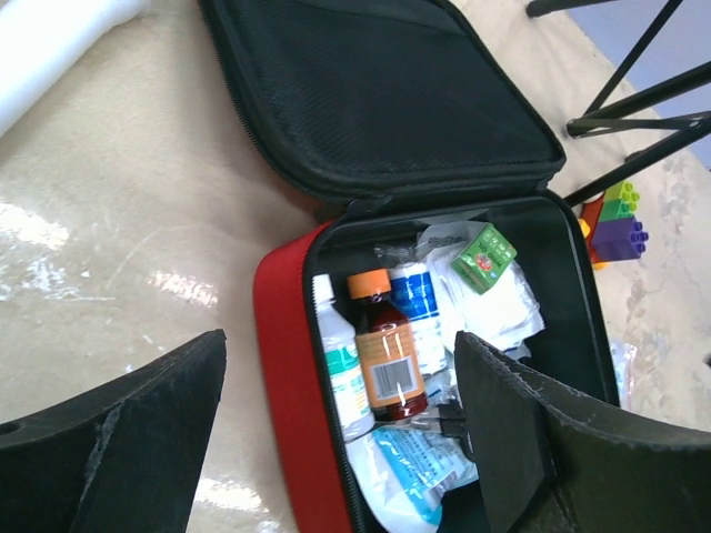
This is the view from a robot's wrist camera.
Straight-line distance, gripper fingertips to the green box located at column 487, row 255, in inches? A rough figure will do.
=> 9in.
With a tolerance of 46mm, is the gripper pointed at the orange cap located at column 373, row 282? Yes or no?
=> No.
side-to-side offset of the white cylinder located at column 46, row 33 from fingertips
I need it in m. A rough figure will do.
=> 0.15m to the left.
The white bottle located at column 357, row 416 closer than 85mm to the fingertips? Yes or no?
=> No.
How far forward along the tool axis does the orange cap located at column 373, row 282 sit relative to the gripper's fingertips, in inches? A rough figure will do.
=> 4in.
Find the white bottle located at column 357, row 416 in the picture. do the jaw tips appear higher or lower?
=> Higher.
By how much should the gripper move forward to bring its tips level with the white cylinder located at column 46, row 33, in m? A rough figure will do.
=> 0.15m.
